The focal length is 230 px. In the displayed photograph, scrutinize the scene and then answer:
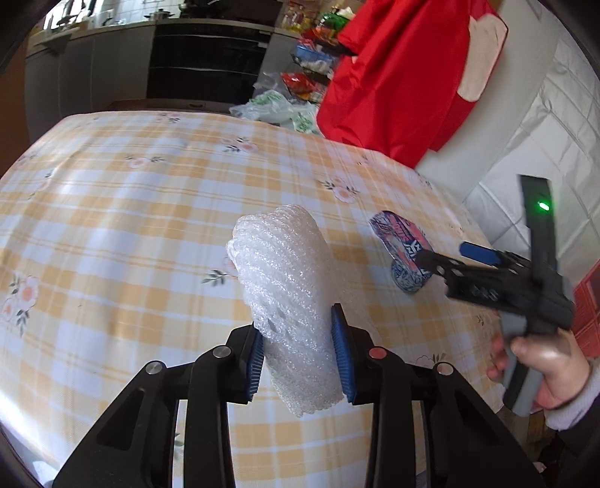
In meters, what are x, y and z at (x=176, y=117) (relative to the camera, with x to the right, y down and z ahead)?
(-0.245, -0.263, 0.359)

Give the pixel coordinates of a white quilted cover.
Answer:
(555, 143)

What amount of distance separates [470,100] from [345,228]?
18.30 inches

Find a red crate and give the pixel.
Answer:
[589,297]

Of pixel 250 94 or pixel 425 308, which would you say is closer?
pixel 425 308

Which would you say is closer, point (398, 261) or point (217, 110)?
point (398, 261)

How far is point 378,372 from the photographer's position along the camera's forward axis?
6.7 cm

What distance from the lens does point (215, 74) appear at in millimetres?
1286

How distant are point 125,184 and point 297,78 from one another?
1.243m

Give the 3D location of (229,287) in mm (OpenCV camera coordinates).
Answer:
(-60, 33, 193)

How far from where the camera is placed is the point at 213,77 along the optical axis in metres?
1.304

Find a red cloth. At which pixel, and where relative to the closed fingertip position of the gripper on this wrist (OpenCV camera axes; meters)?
[394, 83], offset (0.203, -0.386, 0.232)

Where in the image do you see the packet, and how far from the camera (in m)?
(403,248), 0.280 m

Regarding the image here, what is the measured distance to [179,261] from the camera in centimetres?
19.0

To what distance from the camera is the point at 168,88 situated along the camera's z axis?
1.272 metres

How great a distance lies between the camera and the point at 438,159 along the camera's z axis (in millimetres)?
537

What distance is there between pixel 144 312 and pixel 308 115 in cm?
106.2

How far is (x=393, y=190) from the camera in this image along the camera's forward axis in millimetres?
430

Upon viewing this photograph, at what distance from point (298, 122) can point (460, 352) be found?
41.38 inches

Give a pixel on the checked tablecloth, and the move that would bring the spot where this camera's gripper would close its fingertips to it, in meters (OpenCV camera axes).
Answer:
(113, 225), offset (-0.193, -0.059, 0.052)

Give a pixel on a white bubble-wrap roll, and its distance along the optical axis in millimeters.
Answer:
[289,263], 105 millimeters

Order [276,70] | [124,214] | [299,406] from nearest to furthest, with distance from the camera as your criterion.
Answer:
[299,406], [124,214], [276,70]

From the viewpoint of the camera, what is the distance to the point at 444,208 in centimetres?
49.3
